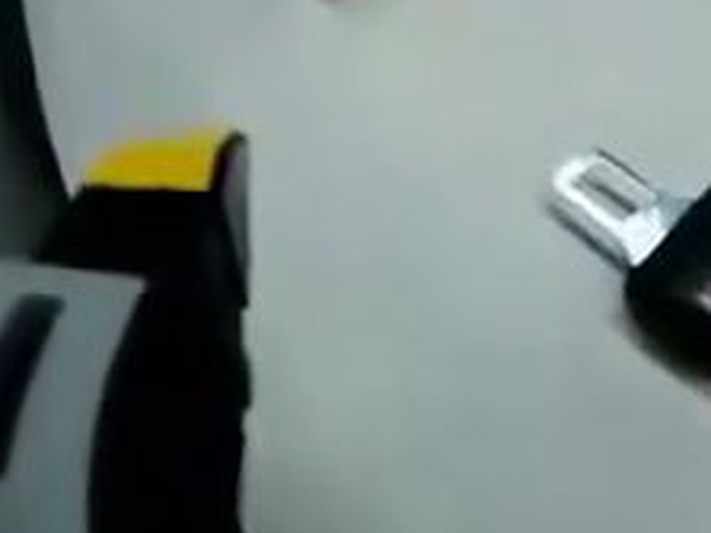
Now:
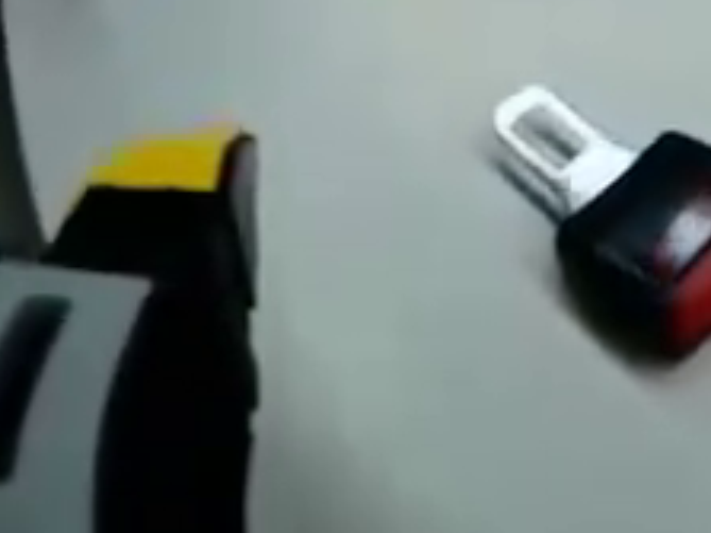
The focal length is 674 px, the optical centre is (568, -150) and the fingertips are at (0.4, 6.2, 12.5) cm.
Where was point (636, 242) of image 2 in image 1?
[701, 279]
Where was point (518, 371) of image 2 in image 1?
[592, 401]
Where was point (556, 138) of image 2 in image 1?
[615, 194]
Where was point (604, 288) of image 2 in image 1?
[671, 322]
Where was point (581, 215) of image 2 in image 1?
[647, 262]
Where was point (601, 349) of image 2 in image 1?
[665, 376]
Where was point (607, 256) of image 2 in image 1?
[675, 294]
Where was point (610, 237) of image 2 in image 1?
[676, 277]
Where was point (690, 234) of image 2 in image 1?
out of view
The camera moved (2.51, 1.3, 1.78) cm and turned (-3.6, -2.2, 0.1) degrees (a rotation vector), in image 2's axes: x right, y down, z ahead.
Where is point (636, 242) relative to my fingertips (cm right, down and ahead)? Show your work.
In image 1: (701, 279)
Lens distortion: too large to triangulate
Depth ≈ 13.6 cm
Right of the camera ≈ 1.6 cm
Down from the camera ≈ 9.0 cm
Offset = (right, down, depth) - fingertips = (1.6, 9.0, 13.6) - (0.4, 6.2, 12.5) = (1.2, 2.8, 1.1) cm
Would closing now pinch that exact spot? no
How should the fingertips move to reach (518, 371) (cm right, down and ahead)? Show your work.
In image 1: (592, 401)
Lens distortion: too large to triangulate
Depth ≈ 13.2 cm
Right of the camera ≈ -1.3 cm
Down from the camera ≈ 13.1 cm
Offset = (right, down, depth) - fingertips = (-1.3, 13.1, 13.2) - (0.4, 6.2, 12.5) = (-1.7, 6.9, 0.7) cm
Would closing now pinch that exact spot? no
